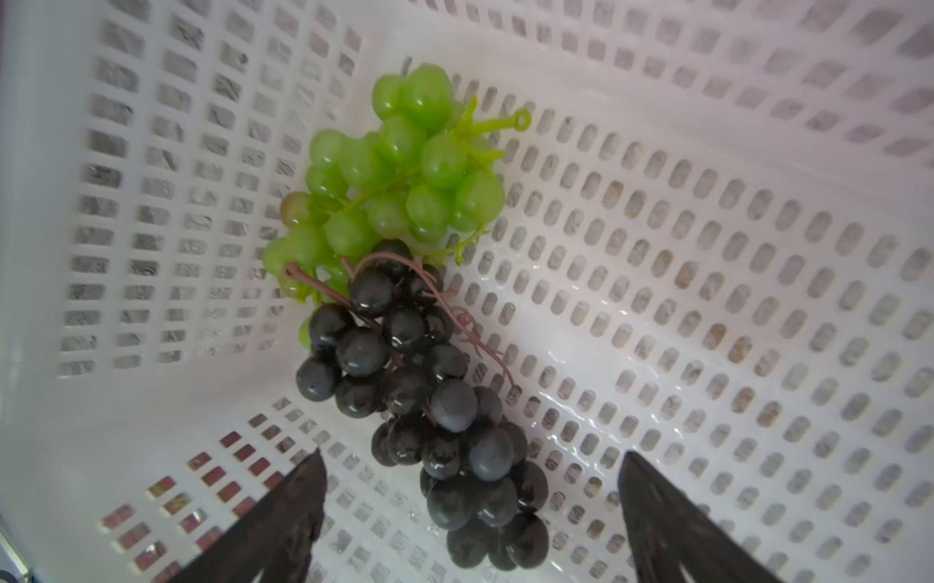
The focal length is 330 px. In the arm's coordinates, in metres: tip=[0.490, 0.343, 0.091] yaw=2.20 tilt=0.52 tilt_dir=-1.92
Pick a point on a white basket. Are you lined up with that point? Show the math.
White basket: pixel (695, 286)
Spot straight below the gripper: (503, 409)
Error right in the image ≈ 0.074 m
Error up in the image ≈ 0.050 m
Image right, in the arm's axes = (cos(yaw), sin(yaw)) = (cos(2.20), sin(2.20)) = (-0.589, 0.808)
Image up, in the arm's axes = (-sin(yaw), cos(yaw)) = (-0.808, -0.589)
Move = error right · image right + error up · image up = 0.074 · (-0.589, 0.808) + 0.050 · (-0.808, -0.589) = (-0.084, 0.030) m
Goal = tip + move = (0.490, 0.343) + (-0.084, 0.030) = (0.406, 0.373) m
Distance to move = √((-0.084)² + 0.030²) = 0.089 m
Lined up (within 0.02 m)? 0.089 ≥ 0.02, so no
